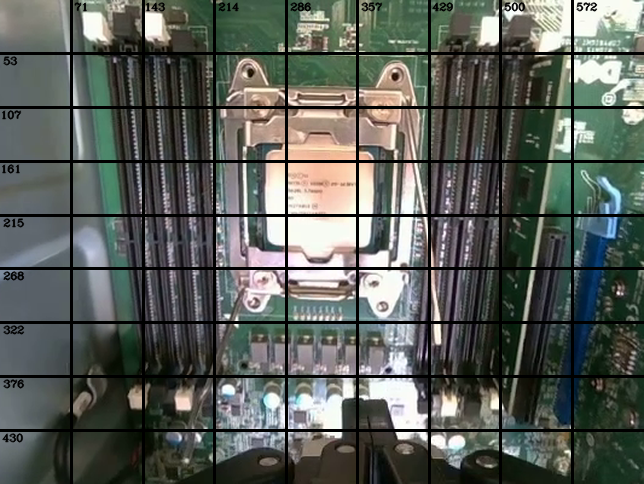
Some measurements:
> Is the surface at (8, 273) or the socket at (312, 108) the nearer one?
The surface at (8, 273)
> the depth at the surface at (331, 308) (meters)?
0.209 meters
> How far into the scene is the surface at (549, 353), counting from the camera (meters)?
0.213 meters
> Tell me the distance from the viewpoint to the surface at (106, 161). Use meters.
0.195 meters
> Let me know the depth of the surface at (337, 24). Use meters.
0.180 meters
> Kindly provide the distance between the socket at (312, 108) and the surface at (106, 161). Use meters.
0.087 meters
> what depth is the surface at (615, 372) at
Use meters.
0.176 meters
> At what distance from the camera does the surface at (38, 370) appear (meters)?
0.164 meters
